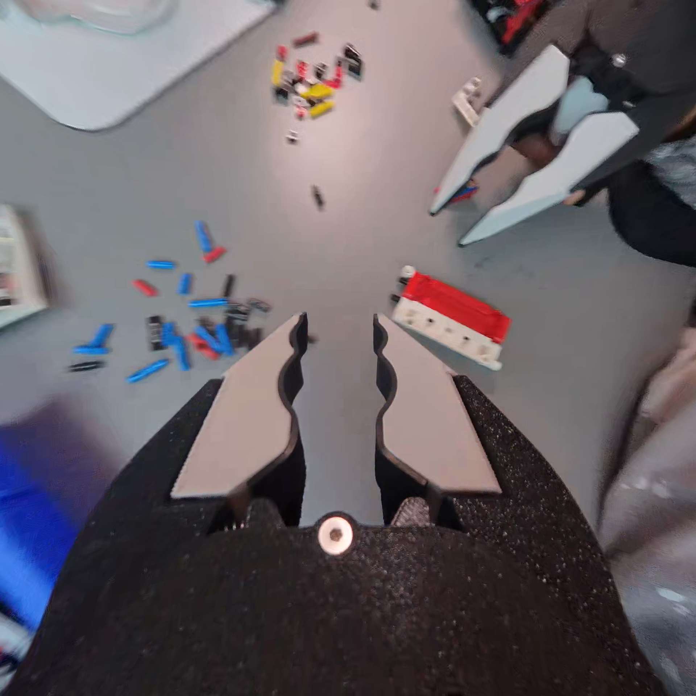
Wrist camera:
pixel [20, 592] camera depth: 12.4 cm
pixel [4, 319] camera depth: 17.5 cm
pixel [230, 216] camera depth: 22.4 cm
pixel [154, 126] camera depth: 22.8 cm
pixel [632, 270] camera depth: 27.3 cm
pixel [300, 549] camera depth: 5.0 cm
